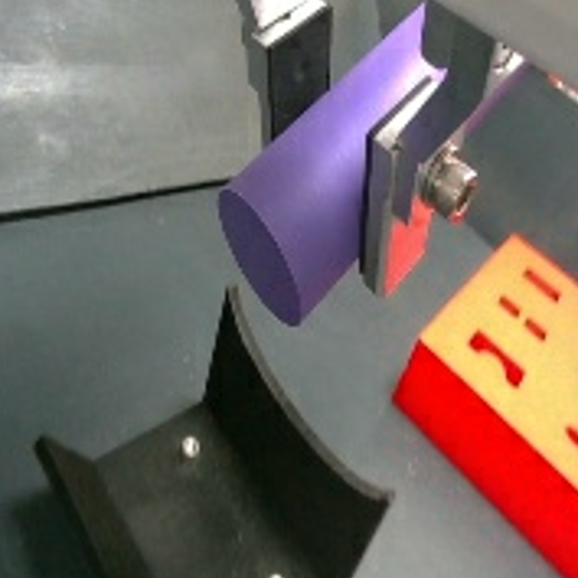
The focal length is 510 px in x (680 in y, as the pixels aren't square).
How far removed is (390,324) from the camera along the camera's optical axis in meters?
0.438

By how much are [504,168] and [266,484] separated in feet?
1.462

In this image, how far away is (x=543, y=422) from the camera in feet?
1.090

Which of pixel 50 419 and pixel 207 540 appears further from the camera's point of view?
pixel 50 419

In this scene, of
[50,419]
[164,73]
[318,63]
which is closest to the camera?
[318,63]

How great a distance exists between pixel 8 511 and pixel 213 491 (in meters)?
0.098

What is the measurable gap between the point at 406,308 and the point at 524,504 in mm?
171

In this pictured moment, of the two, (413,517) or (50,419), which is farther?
(413,517)

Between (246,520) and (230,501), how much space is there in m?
0.012

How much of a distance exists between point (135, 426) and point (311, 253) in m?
0.206

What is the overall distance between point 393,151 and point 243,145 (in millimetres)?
401

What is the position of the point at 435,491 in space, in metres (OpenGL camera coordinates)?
(0.100, -0.103, -0.336)

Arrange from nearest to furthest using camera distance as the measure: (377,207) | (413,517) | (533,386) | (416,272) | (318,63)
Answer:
1. (377,207)
2. (318,63)
3. (413,517)
4. (533,386)
5. (416,272)

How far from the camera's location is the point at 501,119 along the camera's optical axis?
586 mm

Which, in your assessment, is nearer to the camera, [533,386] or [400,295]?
[533,386]

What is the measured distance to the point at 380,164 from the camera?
12.1 cm

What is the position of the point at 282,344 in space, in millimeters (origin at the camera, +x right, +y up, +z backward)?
(-4, -31, -380)

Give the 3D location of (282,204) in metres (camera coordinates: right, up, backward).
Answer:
(-0.001, 0.015, -0.124)

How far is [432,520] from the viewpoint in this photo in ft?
1.048

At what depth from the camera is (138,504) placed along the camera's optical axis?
260 millimetres

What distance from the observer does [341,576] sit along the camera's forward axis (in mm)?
251

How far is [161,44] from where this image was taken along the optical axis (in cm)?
45.8

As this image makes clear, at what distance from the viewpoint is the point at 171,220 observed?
0.430m
